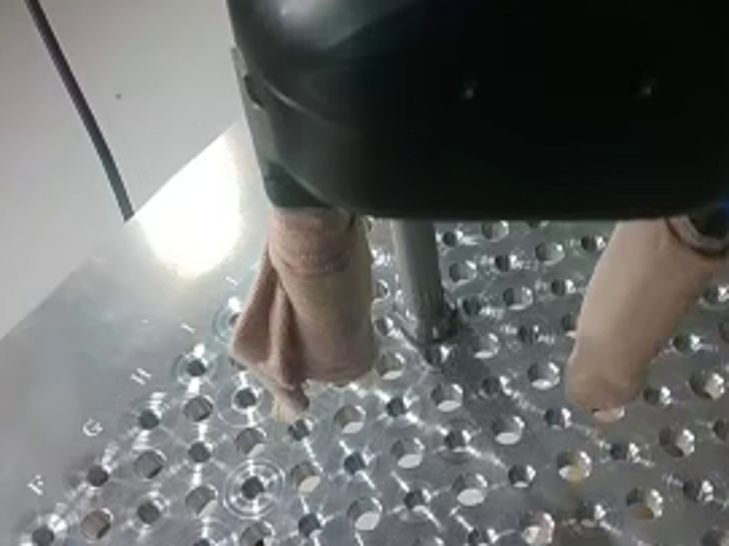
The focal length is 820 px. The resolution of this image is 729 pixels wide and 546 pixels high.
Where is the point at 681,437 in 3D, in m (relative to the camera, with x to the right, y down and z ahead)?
(0.085, 0.044, 0.212)

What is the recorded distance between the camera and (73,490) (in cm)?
23.1

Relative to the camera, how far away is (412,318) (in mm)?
238

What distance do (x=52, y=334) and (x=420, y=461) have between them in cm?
12.5

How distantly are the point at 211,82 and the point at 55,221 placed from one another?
0.35 metres

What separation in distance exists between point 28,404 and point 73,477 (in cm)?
3.1

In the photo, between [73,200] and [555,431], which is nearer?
[555,431]

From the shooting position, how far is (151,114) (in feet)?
4.55

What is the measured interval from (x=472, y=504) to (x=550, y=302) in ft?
0.22

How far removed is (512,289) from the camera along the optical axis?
0.815 feet

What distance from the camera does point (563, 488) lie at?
0.681 ft

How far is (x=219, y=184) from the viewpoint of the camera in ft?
0.97

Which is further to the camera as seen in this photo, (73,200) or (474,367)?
(73,200)

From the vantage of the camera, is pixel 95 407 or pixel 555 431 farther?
pixel 95 407

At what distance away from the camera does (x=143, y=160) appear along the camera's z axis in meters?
1.33

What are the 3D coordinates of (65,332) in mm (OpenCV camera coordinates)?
(-93, 19, 266)

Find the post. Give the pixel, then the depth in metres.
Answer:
[418, 278], 0.222 metres

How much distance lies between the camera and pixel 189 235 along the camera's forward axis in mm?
283
